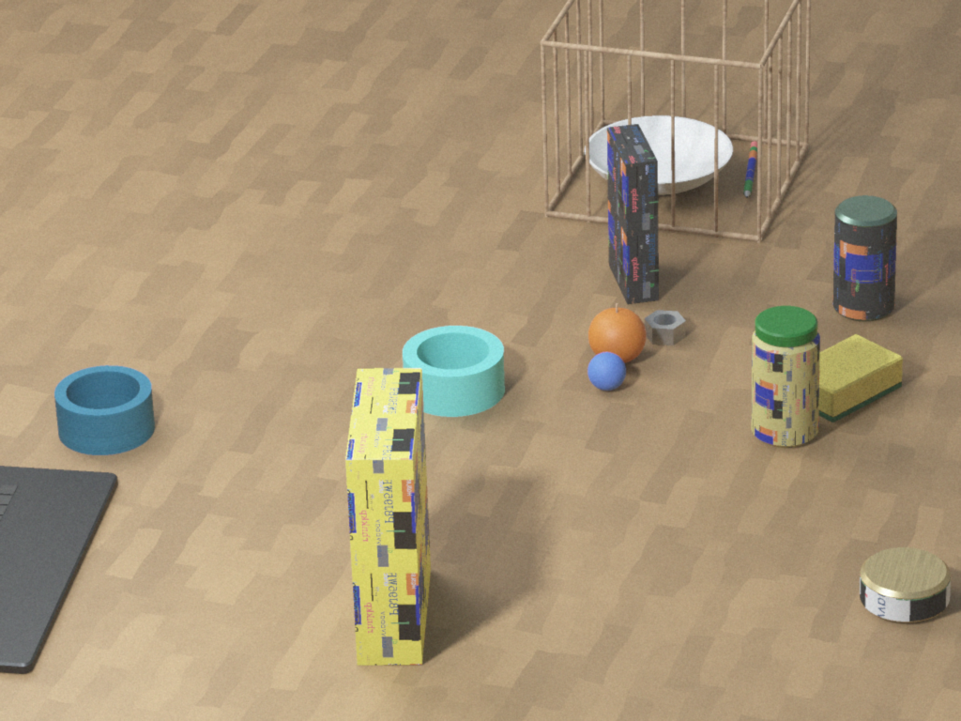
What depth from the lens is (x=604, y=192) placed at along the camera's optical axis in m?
4.27

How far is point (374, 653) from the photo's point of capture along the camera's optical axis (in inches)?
136.53

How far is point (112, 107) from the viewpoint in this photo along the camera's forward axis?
450.0 cm

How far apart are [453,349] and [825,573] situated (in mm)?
536

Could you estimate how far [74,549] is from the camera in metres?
3.64

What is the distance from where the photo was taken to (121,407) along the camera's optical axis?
3.80m

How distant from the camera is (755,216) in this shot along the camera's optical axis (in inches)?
165.83

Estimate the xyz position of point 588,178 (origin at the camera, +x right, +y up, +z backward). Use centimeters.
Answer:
(12.1, 20.3, -418.4)

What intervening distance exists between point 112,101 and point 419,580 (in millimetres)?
1255

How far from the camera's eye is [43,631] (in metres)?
3.52

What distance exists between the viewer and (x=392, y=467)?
11.035 ft

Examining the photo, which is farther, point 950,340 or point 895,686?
point 950,340

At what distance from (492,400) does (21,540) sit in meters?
0.53

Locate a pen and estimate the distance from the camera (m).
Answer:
(751, 169), 4.291 m

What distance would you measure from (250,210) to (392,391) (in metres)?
0.84

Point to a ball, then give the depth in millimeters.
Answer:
[606,371], 3866 millimeters

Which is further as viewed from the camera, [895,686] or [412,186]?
[412,186]

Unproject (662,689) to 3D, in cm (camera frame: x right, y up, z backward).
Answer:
(16.7, -30.2, -342.8)

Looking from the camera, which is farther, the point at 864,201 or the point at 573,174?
the point at 573,174
